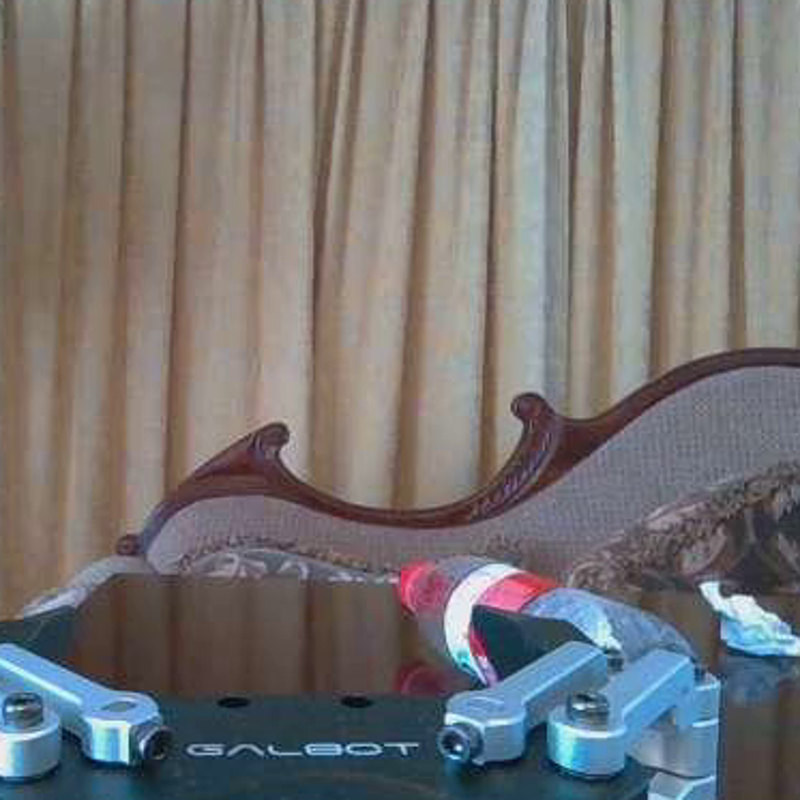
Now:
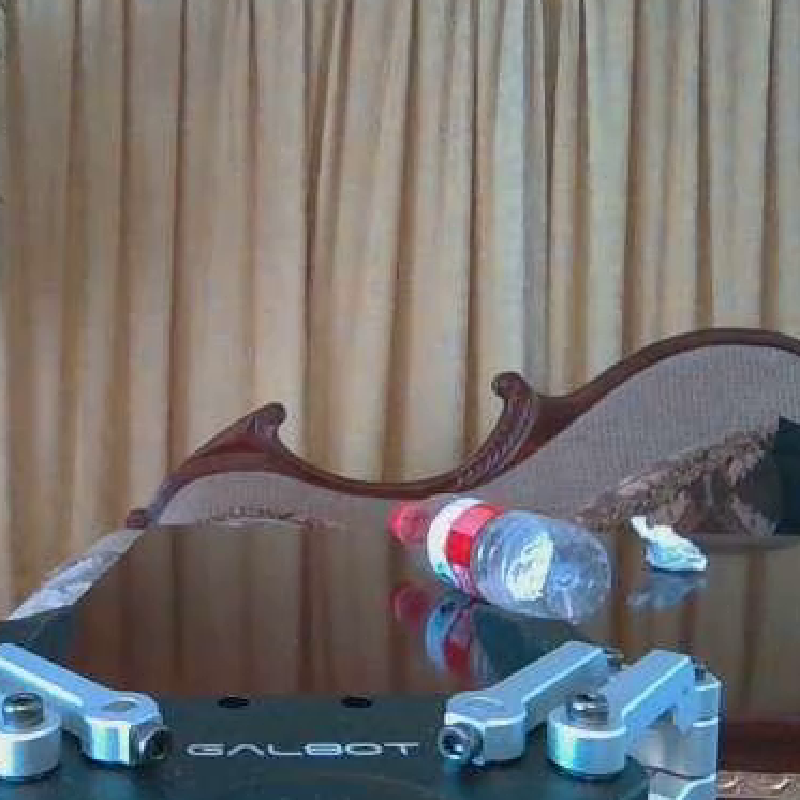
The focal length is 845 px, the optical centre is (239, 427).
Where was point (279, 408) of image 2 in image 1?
[282, 428]
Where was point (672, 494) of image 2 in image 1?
[709, 529]
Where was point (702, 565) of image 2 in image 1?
[795, 648]
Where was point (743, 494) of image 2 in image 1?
[788, 530]
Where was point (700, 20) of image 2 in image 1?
[734, 23]
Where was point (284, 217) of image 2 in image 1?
[291, 226]
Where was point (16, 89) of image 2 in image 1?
[12, 89]
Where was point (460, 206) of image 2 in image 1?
[477, 217]
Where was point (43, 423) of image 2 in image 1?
[35, 440]
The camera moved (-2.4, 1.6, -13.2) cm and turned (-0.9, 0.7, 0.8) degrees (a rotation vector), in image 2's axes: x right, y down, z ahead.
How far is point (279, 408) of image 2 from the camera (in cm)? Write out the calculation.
Same point in image 1: (282, 428)
Lens distortion: small
Corrected for the turn = (282, 428) rotated by (0.9, -0.7, -0.8) degrees = (272, 414)
Disparity in x = 272 - 279 = -7 px, too small to triangulate
Estimated depth ~ 199.0 cm
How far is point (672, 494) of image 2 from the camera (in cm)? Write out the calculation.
Same point in image 1: (709, 529)
Lens distortion: small
Corrected for the turn = (709, 529) rotated by (0.9, -0.7, -0.8) degrees = (696, 508)
Disparity in x = 696 - 672 = 24 px
Pixels from centre = 696 - 239 = 457 px
Depth = (focal length * move right - pixels from centre * move ahead) / disparity = (845 * (-2.4) - 457 * (-13.2)) / 24 = (-2028 - (-6032.4)) / 24 = 4004.4 / 24 = 166.8 cm
